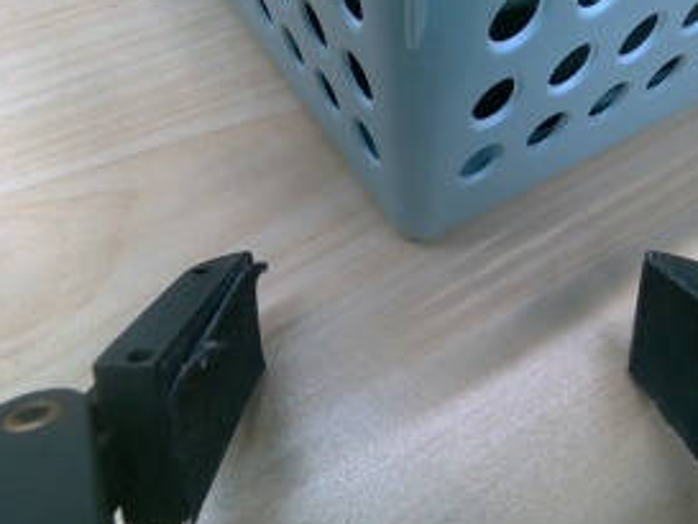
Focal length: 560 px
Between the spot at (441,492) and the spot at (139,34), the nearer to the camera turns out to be the spot at (441,492).
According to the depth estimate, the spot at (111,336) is 11.1 centimeters from the camera.
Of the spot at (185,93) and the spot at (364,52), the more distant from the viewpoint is the spot at (185,93).
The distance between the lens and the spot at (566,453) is 9.4 centimeters.
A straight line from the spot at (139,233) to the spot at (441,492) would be 8.0 centimeters long.
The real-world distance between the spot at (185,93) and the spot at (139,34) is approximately 2.8 centimeters.
